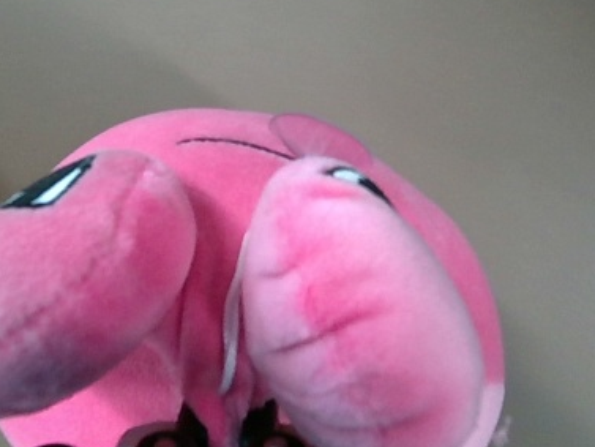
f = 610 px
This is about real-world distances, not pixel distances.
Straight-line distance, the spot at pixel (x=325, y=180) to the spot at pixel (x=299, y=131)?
4.5cm.
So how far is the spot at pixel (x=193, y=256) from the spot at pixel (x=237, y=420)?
3.6cm.
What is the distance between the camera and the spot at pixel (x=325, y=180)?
12.3cm.
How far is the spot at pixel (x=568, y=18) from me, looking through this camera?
35.4cm.
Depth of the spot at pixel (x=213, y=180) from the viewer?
13.6cm.
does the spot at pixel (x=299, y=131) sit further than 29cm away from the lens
No.
